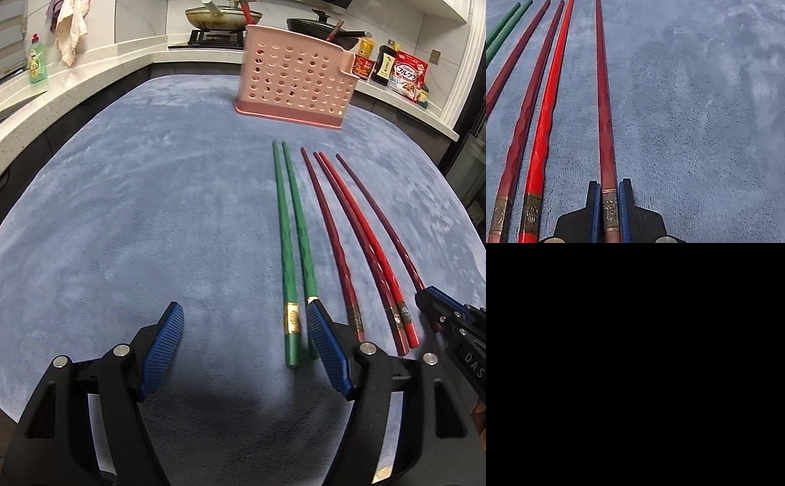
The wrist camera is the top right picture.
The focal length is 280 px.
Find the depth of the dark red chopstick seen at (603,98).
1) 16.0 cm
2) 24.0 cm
1
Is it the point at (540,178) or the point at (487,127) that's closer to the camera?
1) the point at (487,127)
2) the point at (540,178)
2
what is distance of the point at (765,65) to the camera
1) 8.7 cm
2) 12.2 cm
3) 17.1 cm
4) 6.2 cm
3
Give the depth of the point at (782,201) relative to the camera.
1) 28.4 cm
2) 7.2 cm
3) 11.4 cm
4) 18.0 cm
3
